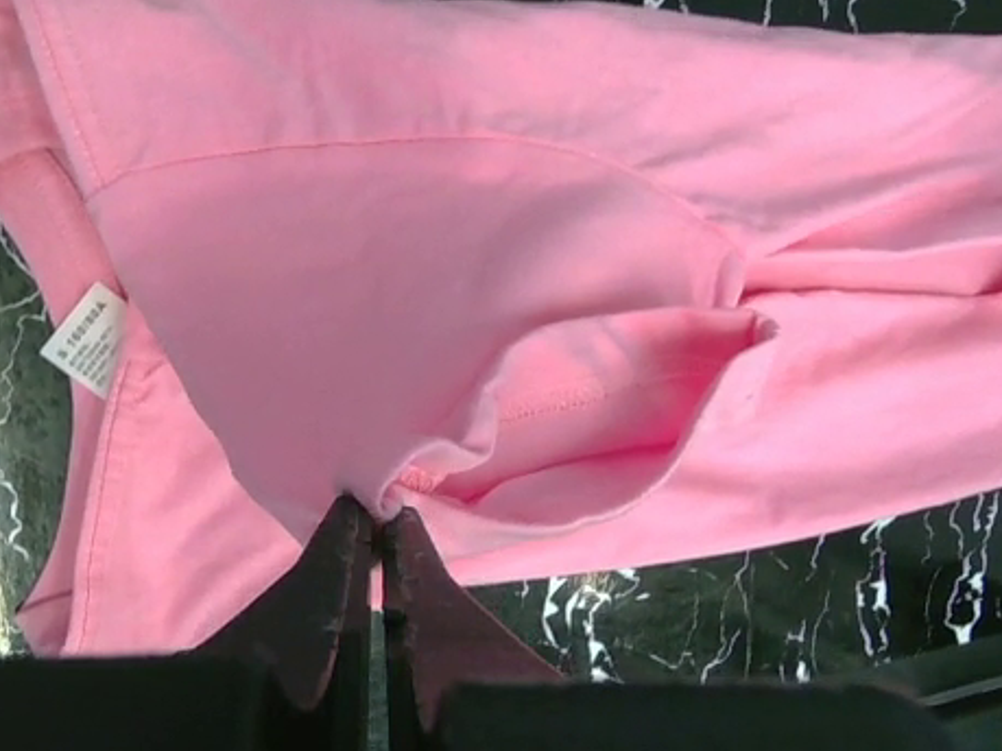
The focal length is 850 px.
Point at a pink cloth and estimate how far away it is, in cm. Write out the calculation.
Location: (610, 287)
Endpoints: (531, 5), (531, 575)
Apparent size = 575 − 5 = 570 px
Actual size ≈ 20.7 cm
Distance = focal length × actual size ÷ apparent size = 850 × 20.7 ÷ 570 = 30.9 cm
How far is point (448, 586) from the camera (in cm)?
10.1
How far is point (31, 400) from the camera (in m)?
0.282
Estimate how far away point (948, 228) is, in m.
0.368
